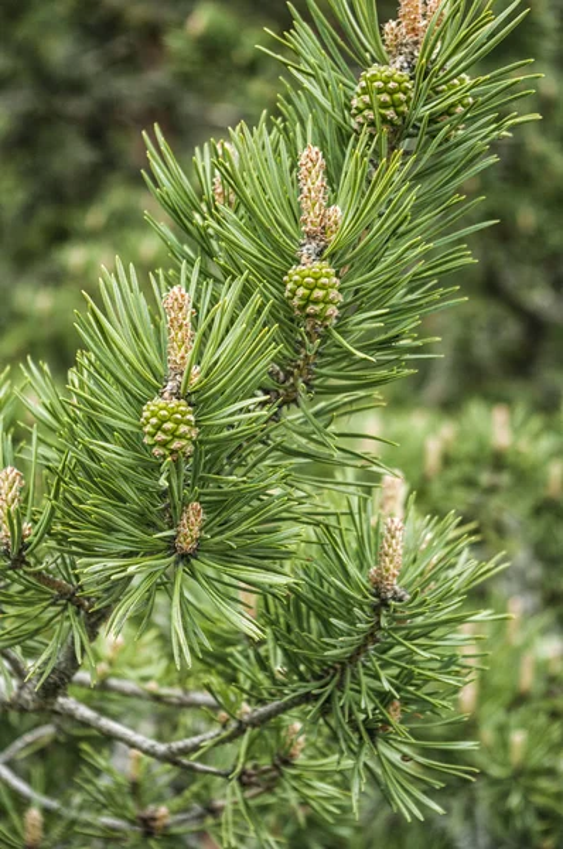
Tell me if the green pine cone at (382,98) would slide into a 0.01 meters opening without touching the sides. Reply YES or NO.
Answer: NO.
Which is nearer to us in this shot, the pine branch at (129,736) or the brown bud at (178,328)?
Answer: The brown bud.
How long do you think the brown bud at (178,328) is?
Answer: About 0.035 meters.
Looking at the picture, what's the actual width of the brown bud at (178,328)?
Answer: About 0.009 meters.
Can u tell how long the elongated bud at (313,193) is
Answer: About 0.038 meters.
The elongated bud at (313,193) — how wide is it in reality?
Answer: About 0.011 meters.
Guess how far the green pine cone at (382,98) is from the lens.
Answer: About 0.599 meters.
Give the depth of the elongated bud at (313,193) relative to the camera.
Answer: About 0.575 meters.
